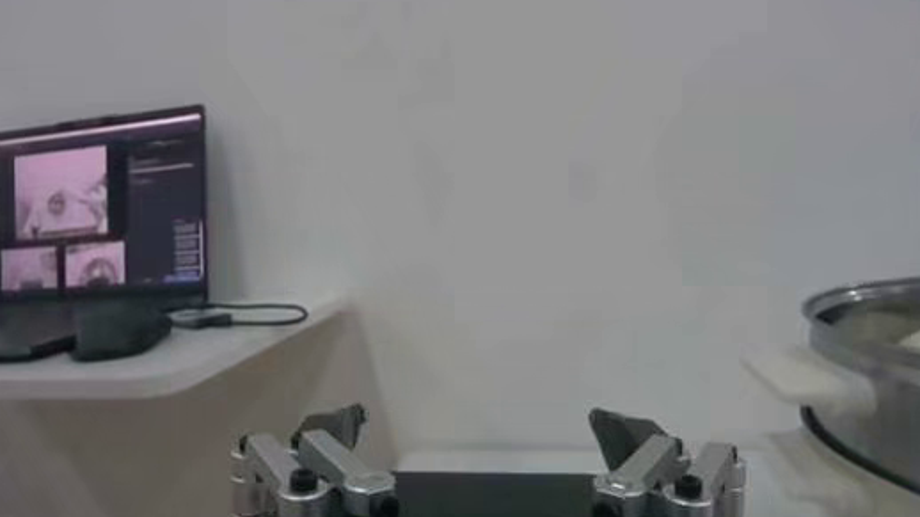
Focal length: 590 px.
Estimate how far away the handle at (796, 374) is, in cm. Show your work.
Actual size ≈ 8.3 cm
Opposite edges: (752, 352), (871, 413)
Size in pixels = √((871 - 752)² + (413 - 352)²) = 134 px
Depth = focal length × actual size / size in pixels = 590 × 8.3 / 134 = 36.5 cm
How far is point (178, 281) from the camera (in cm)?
74.3
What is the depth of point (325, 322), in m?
0.765
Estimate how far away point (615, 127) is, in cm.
66.9
